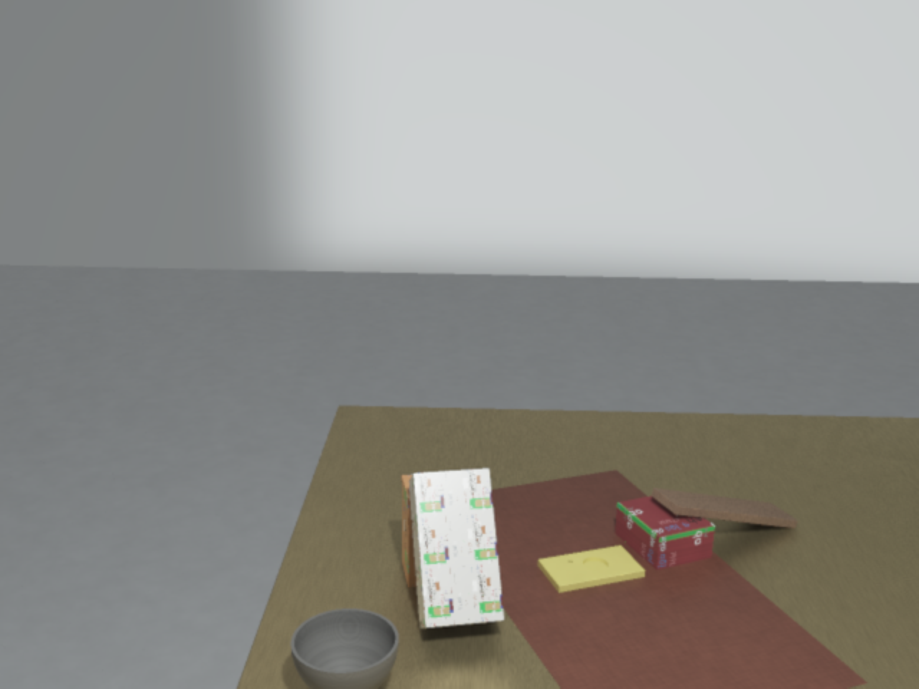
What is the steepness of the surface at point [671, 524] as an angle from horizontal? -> 0 deg
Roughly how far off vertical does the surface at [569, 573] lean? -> 90 deg
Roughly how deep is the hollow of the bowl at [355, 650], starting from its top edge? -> 5.1 cm
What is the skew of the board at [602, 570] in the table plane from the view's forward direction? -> 71 deg
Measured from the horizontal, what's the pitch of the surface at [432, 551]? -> 55 deg
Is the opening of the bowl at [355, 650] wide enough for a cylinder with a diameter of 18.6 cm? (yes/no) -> No
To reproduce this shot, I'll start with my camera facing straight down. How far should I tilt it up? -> 72 deg
